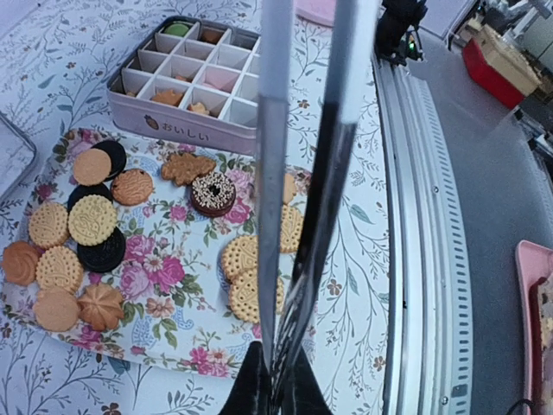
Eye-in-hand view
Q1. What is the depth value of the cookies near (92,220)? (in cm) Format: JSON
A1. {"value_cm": 22.6}

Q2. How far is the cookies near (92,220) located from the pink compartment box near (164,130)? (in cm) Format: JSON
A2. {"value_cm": 12.2}

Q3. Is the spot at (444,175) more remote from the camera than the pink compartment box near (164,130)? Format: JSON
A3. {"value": true}

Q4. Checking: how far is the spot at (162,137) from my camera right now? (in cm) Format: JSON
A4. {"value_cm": 30.4}

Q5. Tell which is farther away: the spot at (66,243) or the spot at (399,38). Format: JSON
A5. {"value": "spot at (399,38)"}

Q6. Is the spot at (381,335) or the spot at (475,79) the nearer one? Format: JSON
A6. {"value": "spot at (381,335)"}

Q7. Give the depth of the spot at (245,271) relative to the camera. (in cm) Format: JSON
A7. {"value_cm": 23.9}

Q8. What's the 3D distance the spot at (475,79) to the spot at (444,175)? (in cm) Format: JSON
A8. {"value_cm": 45.7}

